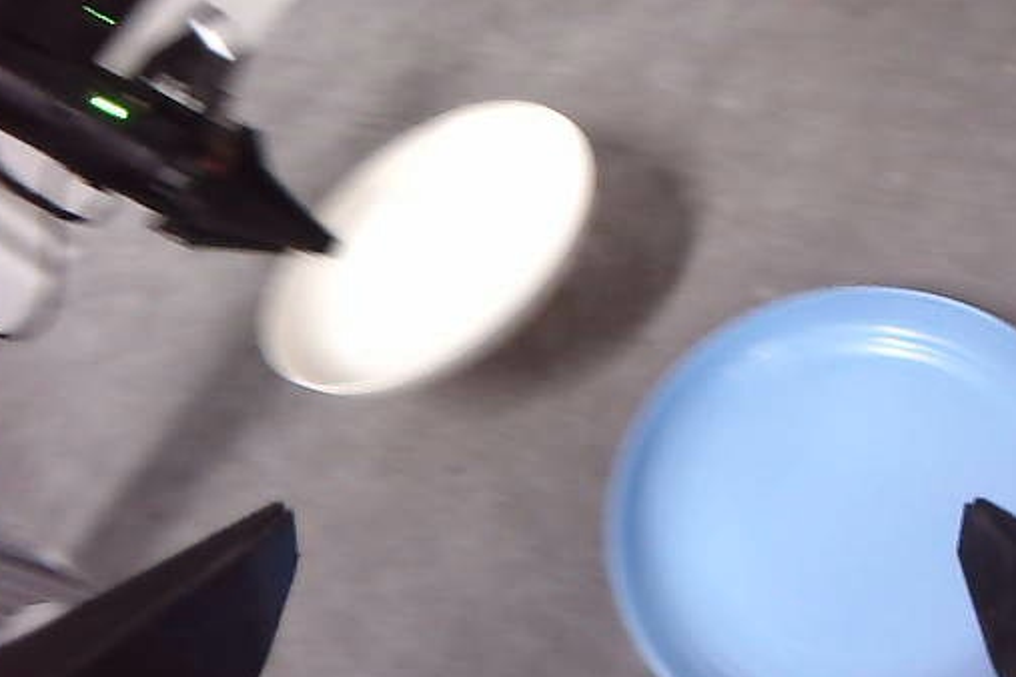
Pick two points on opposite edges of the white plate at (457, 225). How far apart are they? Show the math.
Real span ≈ 18.9 cm
Opposite edges: (300, 383), (565, 118)
Apparent span = sqrt((565 - 300)^2 + (383 - 118)^2) = 375 px
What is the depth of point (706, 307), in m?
0.470
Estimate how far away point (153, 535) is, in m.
0.547
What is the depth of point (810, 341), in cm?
42.1
